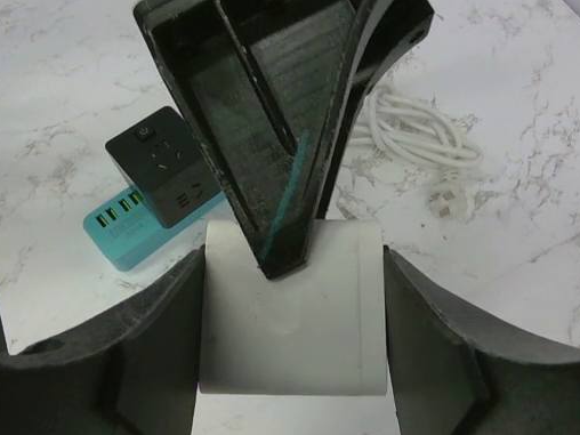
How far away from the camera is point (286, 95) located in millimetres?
134

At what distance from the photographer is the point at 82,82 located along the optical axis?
46.0 centimetres

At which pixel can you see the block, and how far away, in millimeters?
(291, 325), 131 millimeters

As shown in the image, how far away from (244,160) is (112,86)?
387mm

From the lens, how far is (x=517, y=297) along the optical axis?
0.39 metres

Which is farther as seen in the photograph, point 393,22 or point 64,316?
point 64,316

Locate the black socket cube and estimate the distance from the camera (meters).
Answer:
[162,167], 0.321 meters

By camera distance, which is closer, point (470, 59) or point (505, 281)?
point (505, 281)

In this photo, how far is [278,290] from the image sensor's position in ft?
0.44

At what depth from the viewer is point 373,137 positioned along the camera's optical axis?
42.0 centimetres

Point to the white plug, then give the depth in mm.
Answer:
[449, 198], 397 mm

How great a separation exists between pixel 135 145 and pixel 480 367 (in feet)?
1.00

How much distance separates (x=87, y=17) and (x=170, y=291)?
0.50m

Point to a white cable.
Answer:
(423,137)

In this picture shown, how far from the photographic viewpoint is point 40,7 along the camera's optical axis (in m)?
0.50

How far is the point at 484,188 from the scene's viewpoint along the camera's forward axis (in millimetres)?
432

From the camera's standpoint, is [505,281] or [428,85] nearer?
[505,281]

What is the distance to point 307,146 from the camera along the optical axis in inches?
5.18

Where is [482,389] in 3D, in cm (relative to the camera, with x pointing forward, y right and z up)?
(6.5, 2.8, -2.5)

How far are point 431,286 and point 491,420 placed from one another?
5.1 cm

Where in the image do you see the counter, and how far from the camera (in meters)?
[531,153], 0.452 meters

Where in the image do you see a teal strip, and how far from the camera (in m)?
(126,232), 0.365 m

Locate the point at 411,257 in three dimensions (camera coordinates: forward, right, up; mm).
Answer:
(400, 109, -36)
